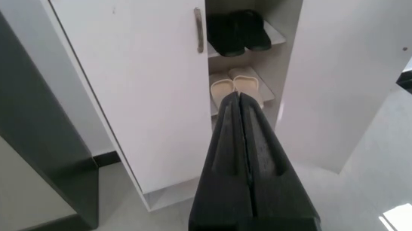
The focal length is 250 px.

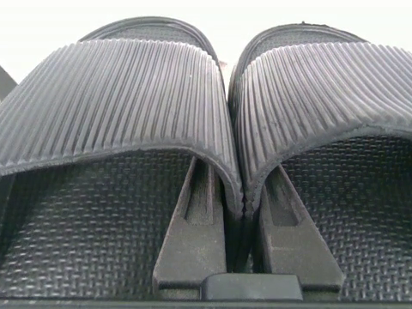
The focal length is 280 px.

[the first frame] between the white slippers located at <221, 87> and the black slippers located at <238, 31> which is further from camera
The white slippers is further.
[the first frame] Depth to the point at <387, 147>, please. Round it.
It's roughly 120 cm from the lens.
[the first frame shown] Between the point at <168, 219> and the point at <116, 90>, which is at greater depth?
My answer is the point at <168, 219>.
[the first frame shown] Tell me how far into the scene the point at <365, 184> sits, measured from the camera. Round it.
Roughly 108 cm.
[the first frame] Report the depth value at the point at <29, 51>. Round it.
Roughly 78 cm from the viewpoint.
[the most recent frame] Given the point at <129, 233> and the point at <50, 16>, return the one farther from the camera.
The point at <50, 16> lies farther out.
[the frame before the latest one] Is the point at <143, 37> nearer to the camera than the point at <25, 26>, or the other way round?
I'd say the point at <143, 37>.
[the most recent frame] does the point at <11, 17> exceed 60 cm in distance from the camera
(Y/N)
N.
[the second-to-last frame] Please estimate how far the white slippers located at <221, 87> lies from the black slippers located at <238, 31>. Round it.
Best guess: 25 cm.
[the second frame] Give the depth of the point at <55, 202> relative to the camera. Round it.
Estimated at 12 cm.
